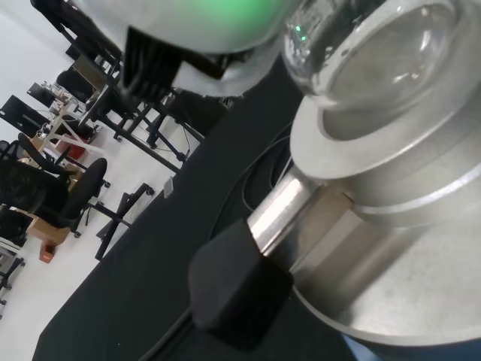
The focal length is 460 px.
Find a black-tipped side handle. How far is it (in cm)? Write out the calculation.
Location: (237, 289)
Edges: (195, 324), (270, 261)
Size in the image = √((270 - 195)² + (324 - 261)²) = 98 px
Actual size ≈ 3.0 cm
Distance = focal length · actual size / size in the image = 460 · 3.0 / 98 = 14.1 cm
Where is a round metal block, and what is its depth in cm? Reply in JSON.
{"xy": [406, 188], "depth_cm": 11.9}
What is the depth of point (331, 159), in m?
0.131
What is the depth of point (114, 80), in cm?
208.4
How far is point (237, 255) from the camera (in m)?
0.147
